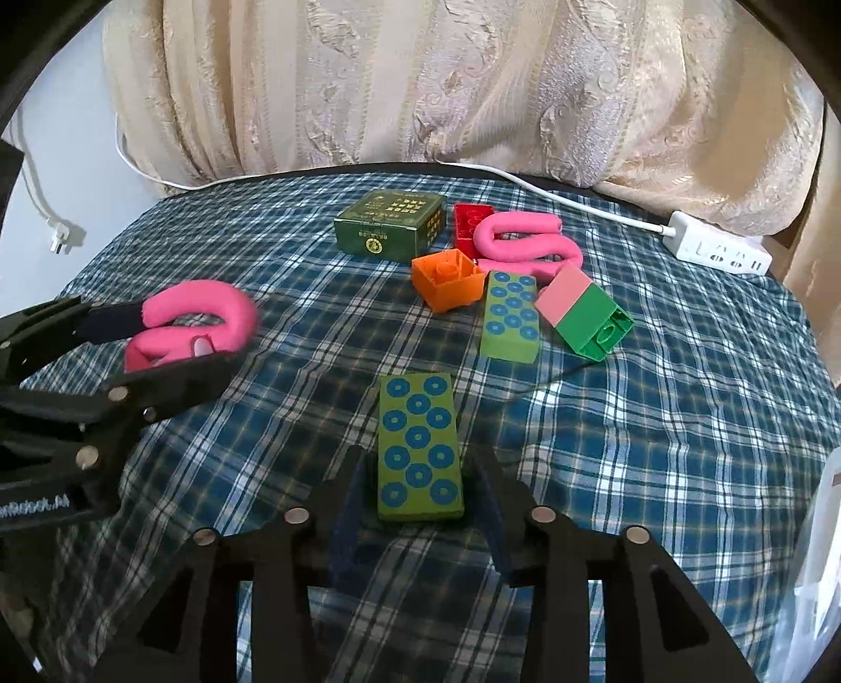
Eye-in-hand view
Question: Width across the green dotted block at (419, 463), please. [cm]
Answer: 3.0 centimeters

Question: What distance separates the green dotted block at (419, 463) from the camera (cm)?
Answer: 11.3 centimeters

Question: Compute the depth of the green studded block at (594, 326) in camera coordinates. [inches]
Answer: 5.3 inches

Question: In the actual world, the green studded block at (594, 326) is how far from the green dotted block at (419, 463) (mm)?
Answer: 100 millimeters

